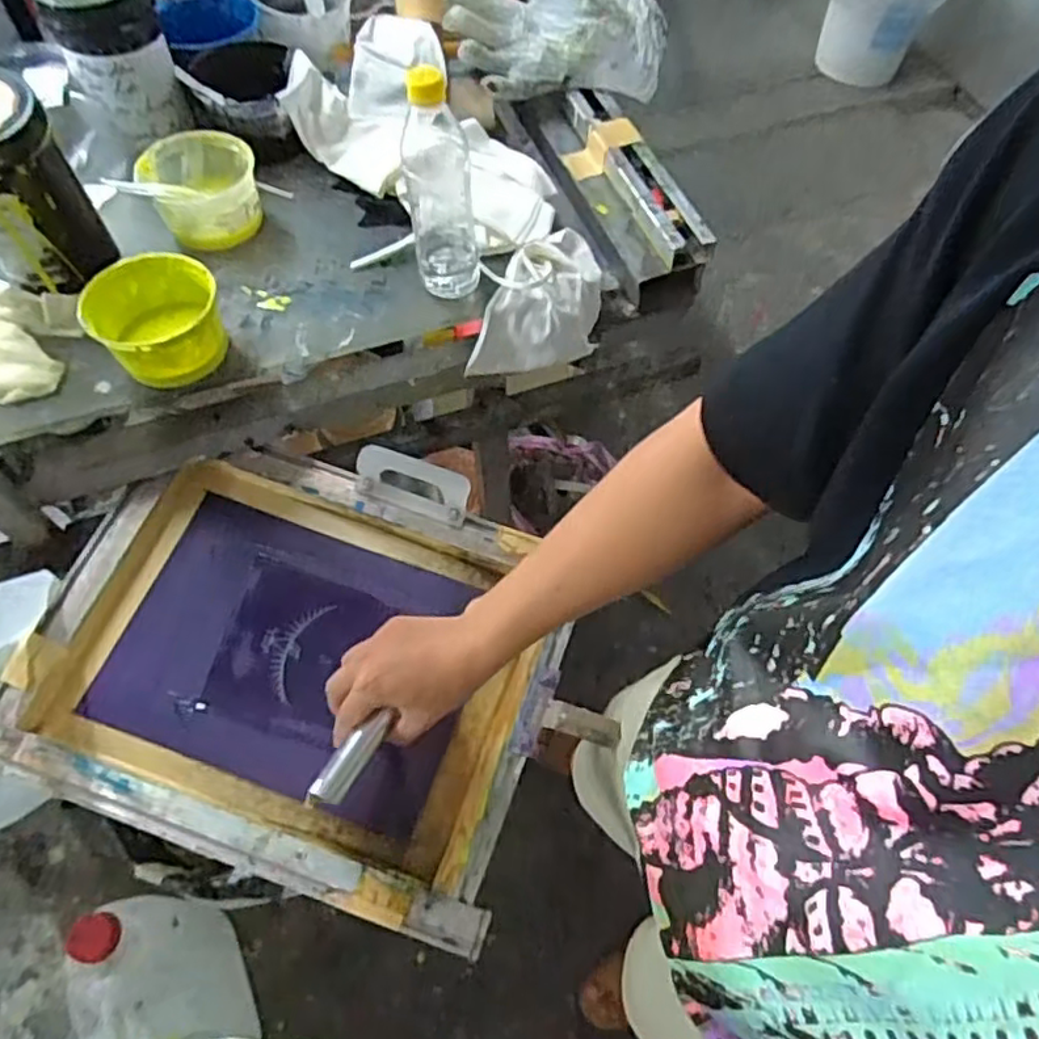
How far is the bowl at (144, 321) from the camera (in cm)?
72.0
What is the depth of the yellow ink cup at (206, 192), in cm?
82.6
